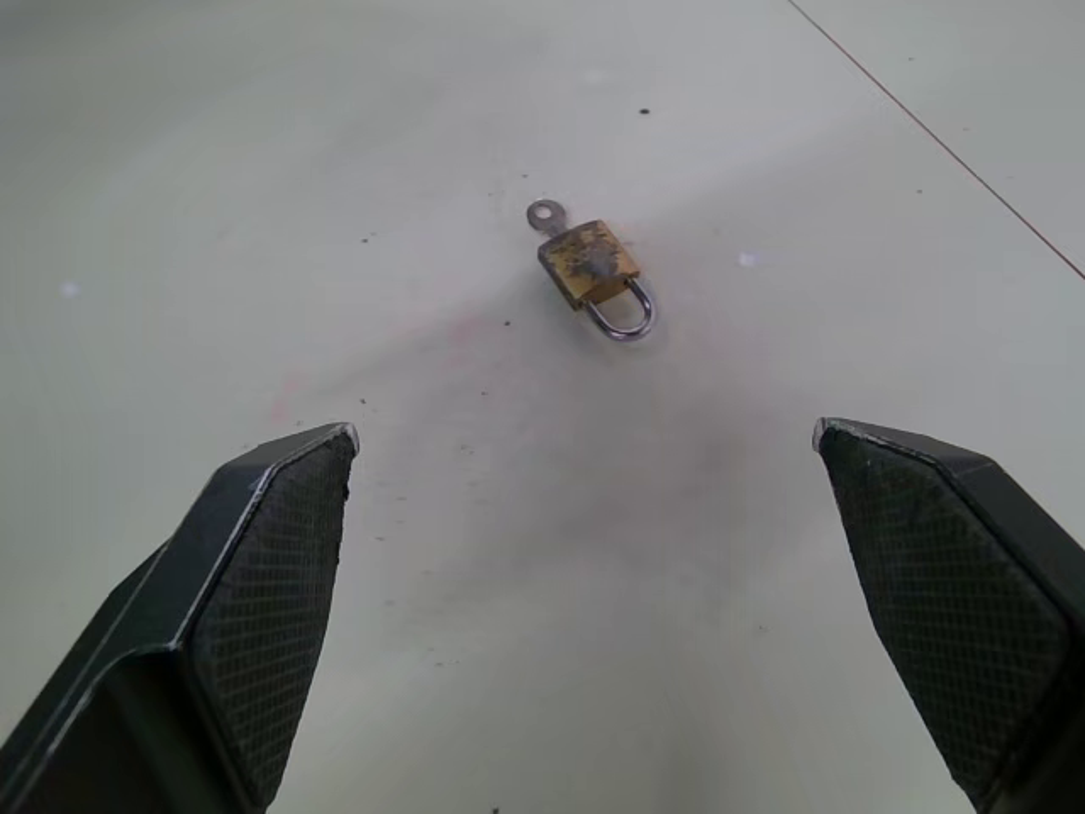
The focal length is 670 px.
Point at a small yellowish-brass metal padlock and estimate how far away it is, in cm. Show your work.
Location: (585, 262)
Endpoints: (561, 290), (622, 244)
Size in the image = sqrt((622 - 561)^2 + (290 - 244)^2) = 76 px
Physical size: about 2.3 cm
Depth = focal length * physical size / size in the image = 670 * 2.3 / 76 = 20.3 cm
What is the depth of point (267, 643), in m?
0.069
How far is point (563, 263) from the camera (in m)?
0.192
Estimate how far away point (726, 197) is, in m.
0.214
